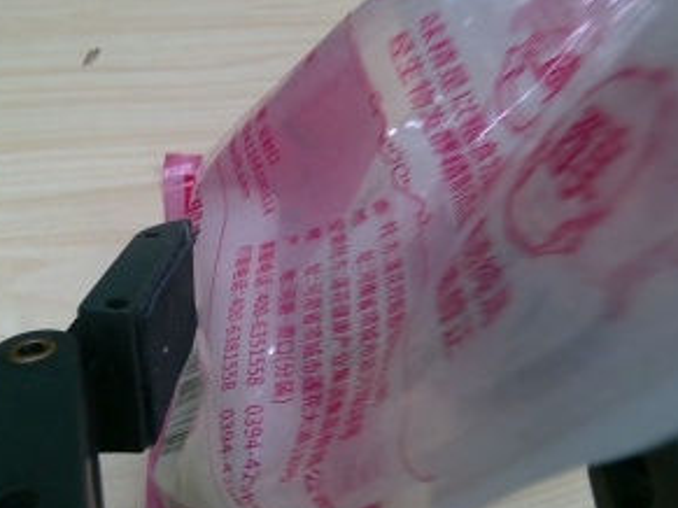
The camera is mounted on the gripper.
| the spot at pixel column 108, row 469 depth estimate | 5.3 inches |
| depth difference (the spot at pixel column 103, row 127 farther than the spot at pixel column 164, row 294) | 5.1 inches |
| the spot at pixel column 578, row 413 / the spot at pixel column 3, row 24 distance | 11.8 inches |
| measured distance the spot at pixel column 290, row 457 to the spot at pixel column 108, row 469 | 3.3 inches |
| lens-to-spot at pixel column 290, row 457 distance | 3.2 inches |
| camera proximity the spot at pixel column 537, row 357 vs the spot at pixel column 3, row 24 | The spot at pixel column 537, row 357 |
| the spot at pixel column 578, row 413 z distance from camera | 2.6 inches |
